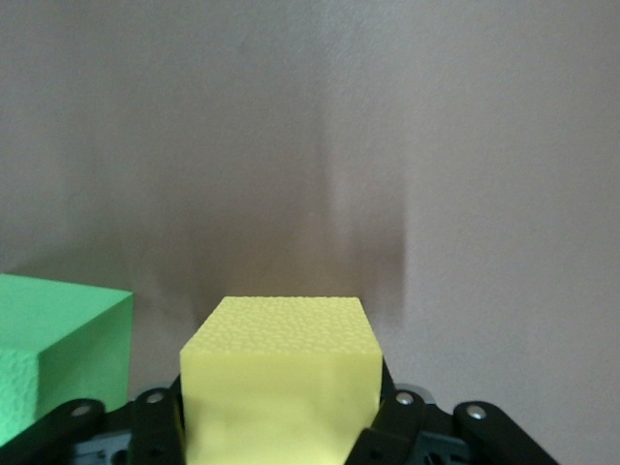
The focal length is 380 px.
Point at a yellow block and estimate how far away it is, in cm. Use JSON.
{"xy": [281, 372], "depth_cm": 11.1}
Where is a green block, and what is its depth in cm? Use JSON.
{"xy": [65, 333], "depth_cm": 12.3}
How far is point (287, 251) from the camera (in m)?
0.166
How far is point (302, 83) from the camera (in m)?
0.156
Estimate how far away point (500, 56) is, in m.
0.155
